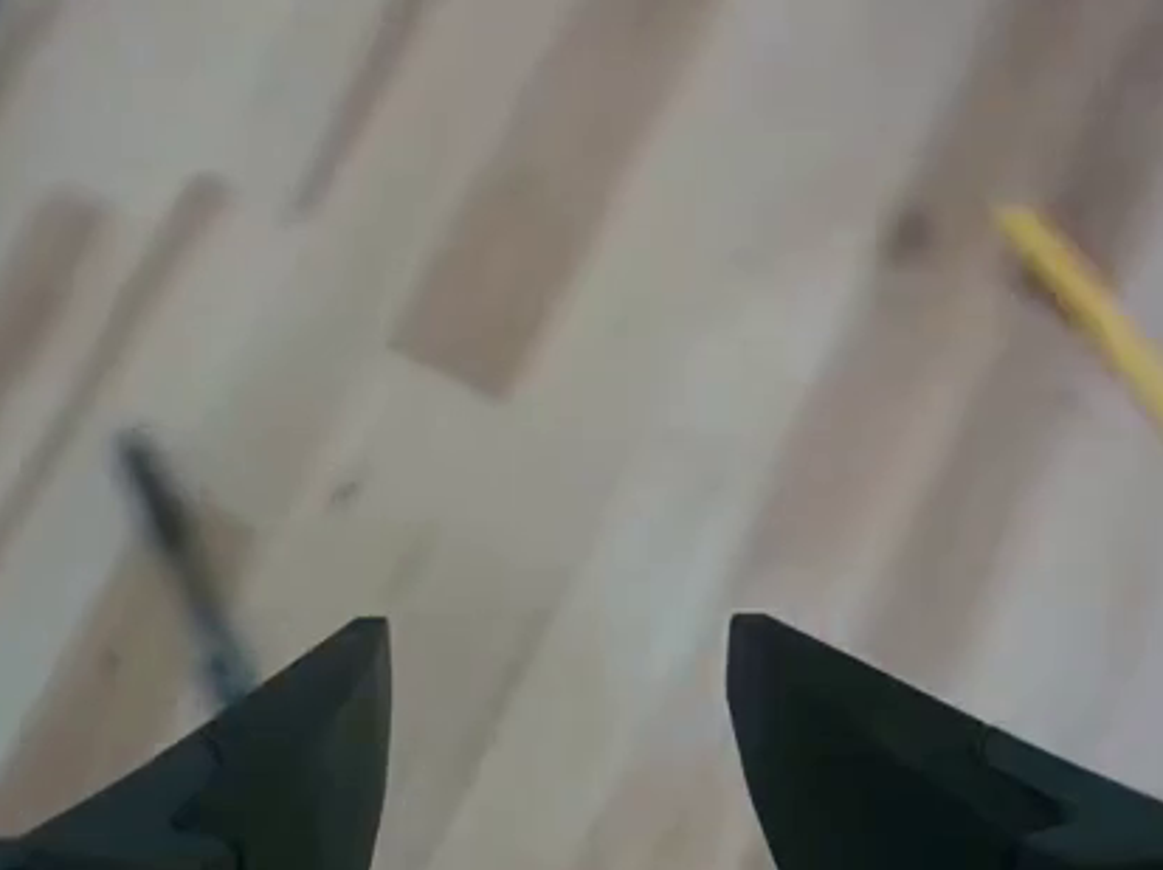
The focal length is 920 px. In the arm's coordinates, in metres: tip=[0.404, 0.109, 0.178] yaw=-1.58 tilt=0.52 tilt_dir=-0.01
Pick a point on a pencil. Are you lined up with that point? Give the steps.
Pencil: pixel (1048, 254)
Spot straight below the gripper: (506, 641)
Offset right in the picture ~ 0.187 m
Offset up in the picture ~ 0.130 m
Picture right, in the arm's axes = (cos(yaw), sin(yaw)) = (cos(-1.58), sin(-1.58)) = (-0.009, -1.000)
Picture up, in the arm's axes = (-sin(yaw), cos(yaw)) = (1.000, -0.009)
Move = offset right * picture right + offset up * picture up = 0.187 * (-0.009, -1.000) + 0.130 * (1.000, -0.009) = (0.128, -0.188) m
Goal = tip + move = (0.404, 0.109) + (0.128, -0.188) = (0.532, -0.079) m
Length of the move = sqrt(0.128**2 + (-0.188)**2) = 0.227 m
Lined up (within 0.02 m)? 0.227 >= 0.02, so no
